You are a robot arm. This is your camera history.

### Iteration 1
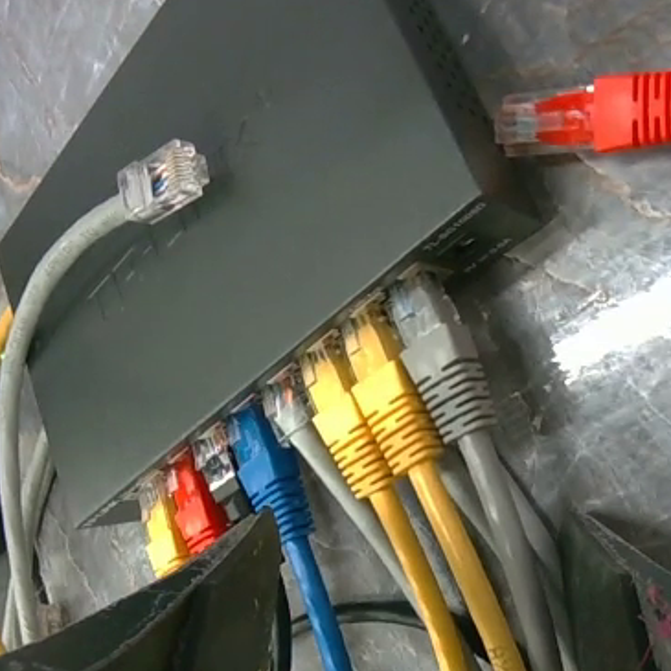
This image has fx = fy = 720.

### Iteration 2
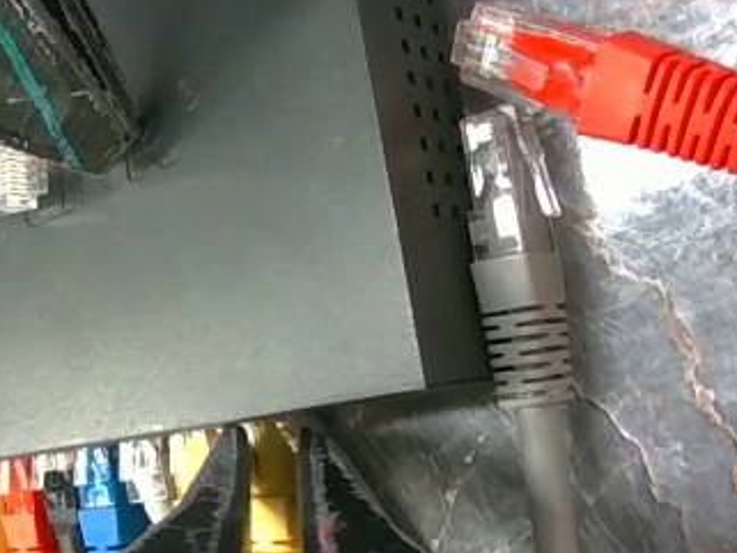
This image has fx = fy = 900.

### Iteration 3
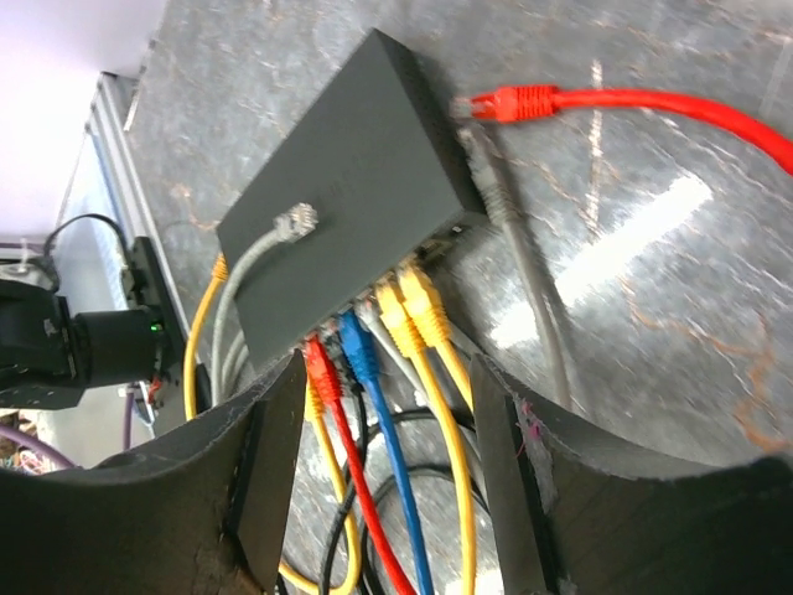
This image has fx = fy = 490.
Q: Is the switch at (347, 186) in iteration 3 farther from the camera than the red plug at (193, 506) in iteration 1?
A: Yep
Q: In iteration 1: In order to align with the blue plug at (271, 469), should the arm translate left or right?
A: left
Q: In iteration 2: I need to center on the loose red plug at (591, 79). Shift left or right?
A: right
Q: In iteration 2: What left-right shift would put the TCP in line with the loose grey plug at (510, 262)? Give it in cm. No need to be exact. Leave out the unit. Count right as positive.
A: +3
